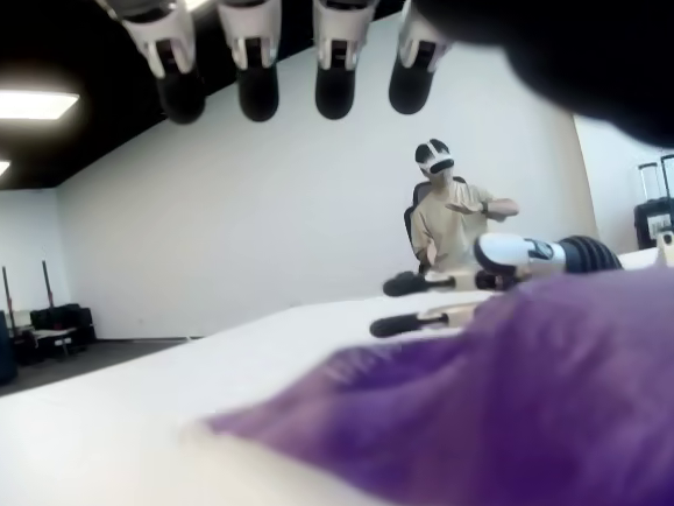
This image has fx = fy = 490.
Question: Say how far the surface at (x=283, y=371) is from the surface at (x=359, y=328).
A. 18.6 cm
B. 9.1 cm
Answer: A. 18.6 cm

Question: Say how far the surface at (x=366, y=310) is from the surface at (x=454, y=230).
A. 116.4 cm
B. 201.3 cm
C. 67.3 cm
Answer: B. 201.3 cm

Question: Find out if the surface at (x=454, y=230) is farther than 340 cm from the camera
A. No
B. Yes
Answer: A. No

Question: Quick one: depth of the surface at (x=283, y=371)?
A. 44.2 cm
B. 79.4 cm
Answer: A. 44.2 cm

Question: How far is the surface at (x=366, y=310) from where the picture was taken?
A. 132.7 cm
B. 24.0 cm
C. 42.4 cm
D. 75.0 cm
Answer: D. 75.0 cm

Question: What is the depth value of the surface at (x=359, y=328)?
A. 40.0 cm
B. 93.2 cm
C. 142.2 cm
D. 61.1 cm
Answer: D. 61.1 cm

